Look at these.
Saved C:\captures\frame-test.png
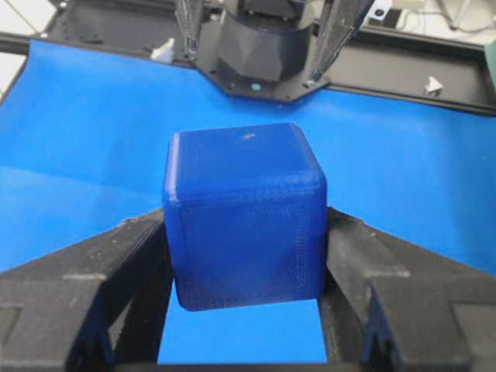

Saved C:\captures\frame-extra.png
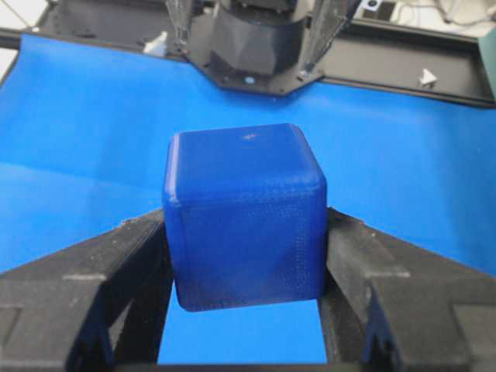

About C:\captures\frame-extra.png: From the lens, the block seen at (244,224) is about 0.121 m away.
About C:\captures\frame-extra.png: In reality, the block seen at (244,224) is 0.039 m wide.
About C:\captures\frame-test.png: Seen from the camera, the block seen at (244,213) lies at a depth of 0.114 m.
